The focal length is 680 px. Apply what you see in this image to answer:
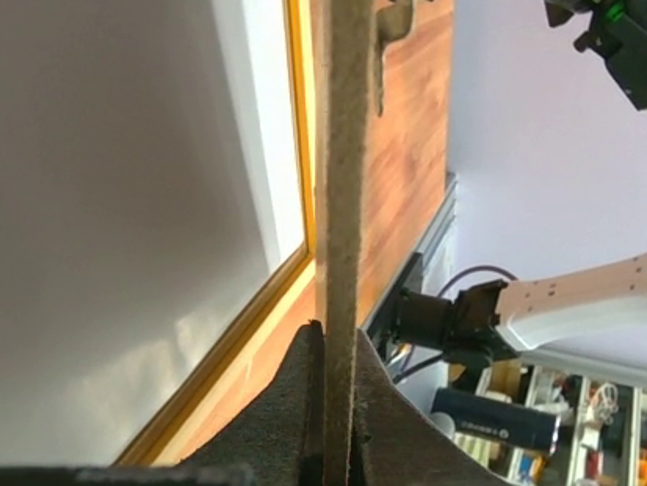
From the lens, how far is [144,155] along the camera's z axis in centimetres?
33.6

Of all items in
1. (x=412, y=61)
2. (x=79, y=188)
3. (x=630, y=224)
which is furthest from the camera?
(x=630, y=224)

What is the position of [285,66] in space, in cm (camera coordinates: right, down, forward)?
(-2.5, -11.6, 45.1)

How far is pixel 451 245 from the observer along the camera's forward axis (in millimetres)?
1070

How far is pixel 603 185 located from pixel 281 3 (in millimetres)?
684

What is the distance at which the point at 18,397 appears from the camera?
28.4 cm

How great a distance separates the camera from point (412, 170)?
790 mm

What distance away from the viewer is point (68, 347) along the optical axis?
30.7 cm

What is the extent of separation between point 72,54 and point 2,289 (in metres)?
0.100

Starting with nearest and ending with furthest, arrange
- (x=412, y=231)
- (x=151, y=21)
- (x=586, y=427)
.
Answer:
(x=151, y=21)
(x=412, y=231)
(x=586, y=427)

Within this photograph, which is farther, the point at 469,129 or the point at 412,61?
the point at 469,129

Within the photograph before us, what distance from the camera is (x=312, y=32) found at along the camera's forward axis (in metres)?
0.447

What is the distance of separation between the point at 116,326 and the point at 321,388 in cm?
25.8

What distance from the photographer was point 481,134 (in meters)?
0.984

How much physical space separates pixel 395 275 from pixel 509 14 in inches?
14.91

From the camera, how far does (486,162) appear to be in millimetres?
1006

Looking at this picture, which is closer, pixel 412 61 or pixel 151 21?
pixel 151 21

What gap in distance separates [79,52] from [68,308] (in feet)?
0.362

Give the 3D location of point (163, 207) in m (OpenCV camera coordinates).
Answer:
(-0.083, -0.018, 0.356)

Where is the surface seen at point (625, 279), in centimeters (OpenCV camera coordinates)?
(28.1, 3.4, 62.0)

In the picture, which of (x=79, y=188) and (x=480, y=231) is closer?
(x=79, y=188)

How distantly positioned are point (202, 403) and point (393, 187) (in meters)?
0.402

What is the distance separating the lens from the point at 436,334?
2.560ft
